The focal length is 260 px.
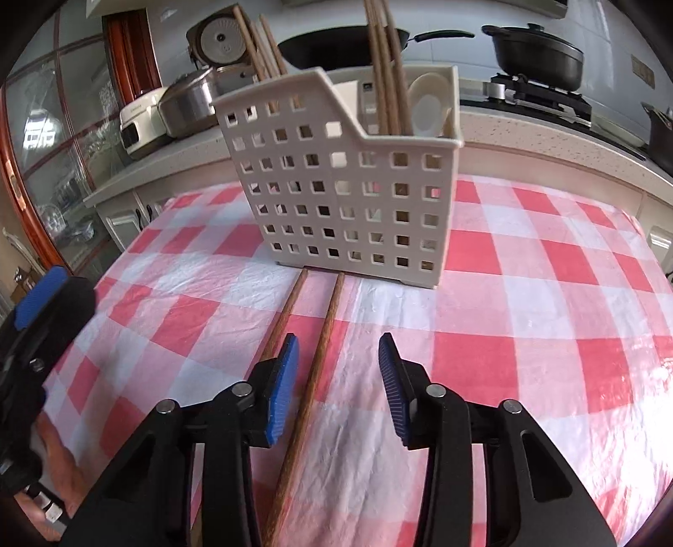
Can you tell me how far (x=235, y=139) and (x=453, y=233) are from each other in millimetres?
201

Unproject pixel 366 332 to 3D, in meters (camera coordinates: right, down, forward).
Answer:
(0.018, 0.035, 0.166)

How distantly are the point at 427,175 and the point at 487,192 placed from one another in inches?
8.34

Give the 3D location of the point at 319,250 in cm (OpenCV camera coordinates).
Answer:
(-1.4, -2.1, 19.5)

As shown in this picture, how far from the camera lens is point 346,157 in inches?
5.20

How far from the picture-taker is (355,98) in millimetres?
154

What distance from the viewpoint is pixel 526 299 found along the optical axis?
0.159 m

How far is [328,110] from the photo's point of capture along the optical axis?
0.375 ft

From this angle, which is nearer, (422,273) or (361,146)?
(361,146)

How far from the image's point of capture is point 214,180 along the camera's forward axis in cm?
42.9

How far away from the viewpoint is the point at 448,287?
18.2 centimetres

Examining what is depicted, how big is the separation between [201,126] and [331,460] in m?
0.780

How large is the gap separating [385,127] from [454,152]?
0.224ft

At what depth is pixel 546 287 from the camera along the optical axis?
16.1 centimetres

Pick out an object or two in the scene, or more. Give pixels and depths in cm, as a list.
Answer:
- cream perforated utensil holder (348,185): 14.7 cm
- pale spoon (428,105): 14.8 cm
- red-and-white checked cloth (547,303): 15.2 cm

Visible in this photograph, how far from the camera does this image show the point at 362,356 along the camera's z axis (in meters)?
0.154

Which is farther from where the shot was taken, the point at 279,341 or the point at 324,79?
the point at 279,341
